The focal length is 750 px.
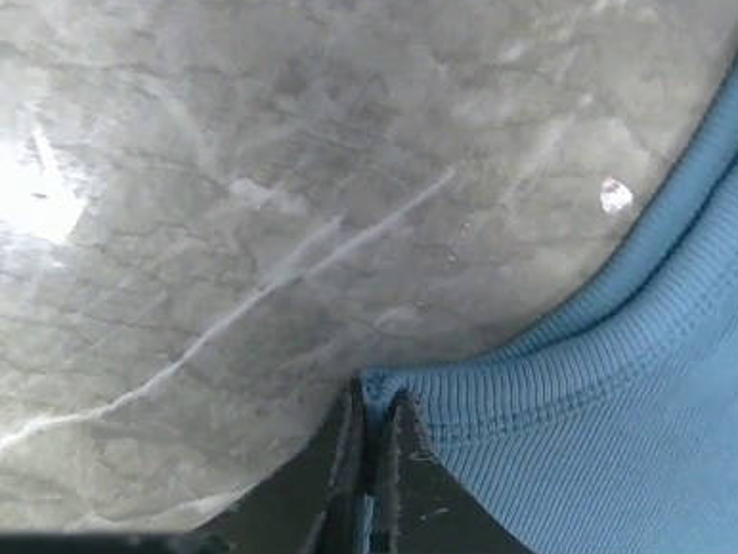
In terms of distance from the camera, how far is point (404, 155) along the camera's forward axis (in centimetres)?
13.4

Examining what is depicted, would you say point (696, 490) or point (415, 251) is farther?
point (696, 490)

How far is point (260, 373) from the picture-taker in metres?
0.14

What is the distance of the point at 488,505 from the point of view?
16.9cm

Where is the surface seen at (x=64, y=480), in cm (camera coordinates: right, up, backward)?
(-5.9, -4.0, -14.6)

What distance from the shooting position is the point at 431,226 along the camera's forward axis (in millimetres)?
140

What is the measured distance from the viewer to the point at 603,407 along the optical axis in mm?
168

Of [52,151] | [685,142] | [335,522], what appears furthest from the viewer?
[685,142]

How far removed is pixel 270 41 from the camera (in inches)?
4.81

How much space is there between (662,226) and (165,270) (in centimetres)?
9.7

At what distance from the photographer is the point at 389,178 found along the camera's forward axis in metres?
0.14

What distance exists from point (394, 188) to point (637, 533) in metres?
0.12

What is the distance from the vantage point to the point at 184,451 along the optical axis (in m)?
0.15

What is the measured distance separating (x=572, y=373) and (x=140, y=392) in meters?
0.09

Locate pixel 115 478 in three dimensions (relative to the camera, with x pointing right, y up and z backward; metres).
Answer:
(-0.050, -0.040, -0.148)

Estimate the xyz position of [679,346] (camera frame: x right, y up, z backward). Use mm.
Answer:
(71, -16, -165)

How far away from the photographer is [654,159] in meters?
0.14

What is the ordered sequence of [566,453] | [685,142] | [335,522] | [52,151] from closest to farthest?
[335,522] → [52,151] → [685,142] → [566,453]

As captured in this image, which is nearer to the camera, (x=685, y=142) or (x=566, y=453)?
(x=685, y=142)

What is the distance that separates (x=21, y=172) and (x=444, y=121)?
70mm

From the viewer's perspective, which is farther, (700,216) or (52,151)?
(700,216)

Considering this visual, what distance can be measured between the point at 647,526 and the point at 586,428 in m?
0.04

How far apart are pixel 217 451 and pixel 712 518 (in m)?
0.13
